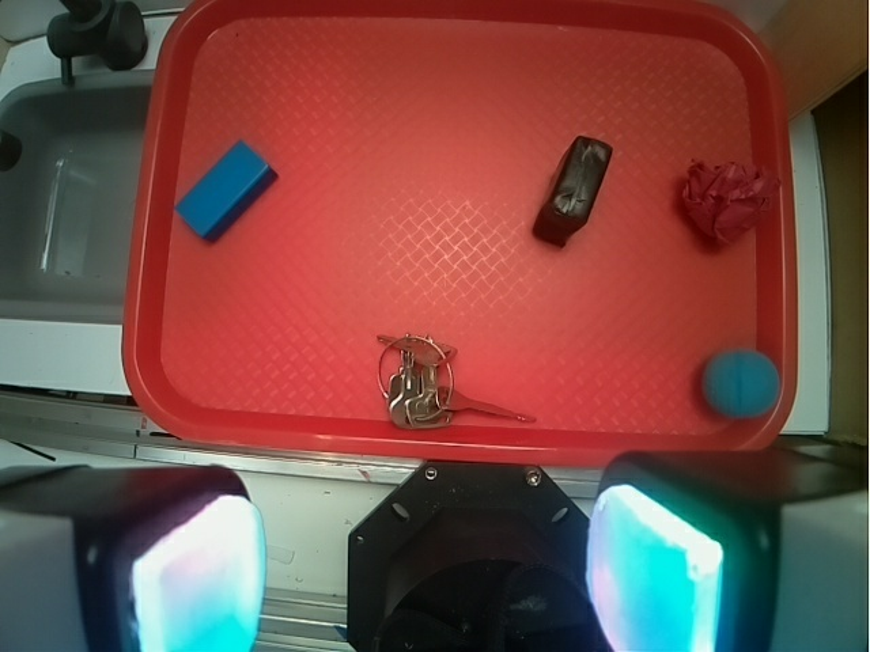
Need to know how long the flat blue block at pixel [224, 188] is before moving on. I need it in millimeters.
I'd put the flat blue block at pixel [224, 188] at 63 mm.
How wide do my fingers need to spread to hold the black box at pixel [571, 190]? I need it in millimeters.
Best guess: 23 mm.
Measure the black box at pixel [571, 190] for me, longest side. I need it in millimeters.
62 mm or so.
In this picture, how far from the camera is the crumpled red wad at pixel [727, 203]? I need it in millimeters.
It's roughly 244 mm from the lens.
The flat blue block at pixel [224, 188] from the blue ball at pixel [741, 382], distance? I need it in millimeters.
Straight line: 335 mm.
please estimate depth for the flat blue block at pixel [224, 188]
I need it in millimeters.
Roughly 280 mm.
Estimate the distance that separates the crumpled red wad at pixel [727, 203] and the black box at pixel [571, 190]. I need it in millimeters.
My estimate is 94 mm.
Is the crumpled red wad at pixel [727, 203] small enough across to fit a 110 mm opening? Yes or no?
Yes.
